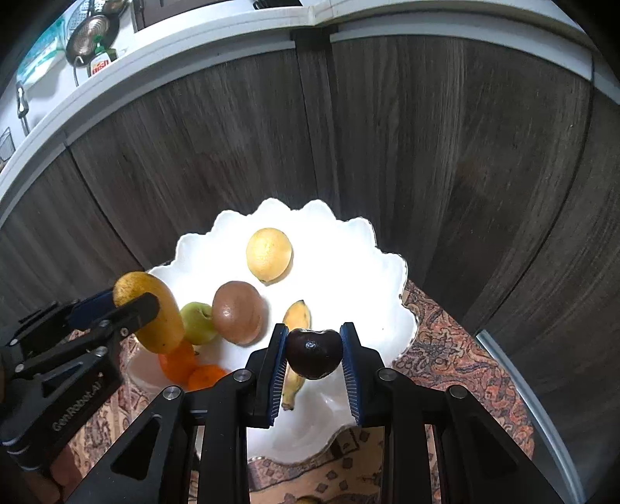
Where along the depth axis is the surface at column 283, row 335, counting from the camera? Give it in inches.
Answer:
4.3 in.
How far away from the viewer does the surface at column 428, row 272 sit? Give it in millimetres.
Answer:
321 mm.
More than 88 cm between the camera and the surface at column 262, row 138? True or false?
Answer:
False.
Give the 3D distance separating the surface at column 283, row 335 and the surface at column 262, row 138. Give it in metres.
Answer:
0.356 m.
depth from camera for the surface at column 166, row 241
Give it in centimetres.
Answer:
38.9 cm.
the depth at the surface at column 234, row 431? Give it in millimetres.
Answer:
49 mm.
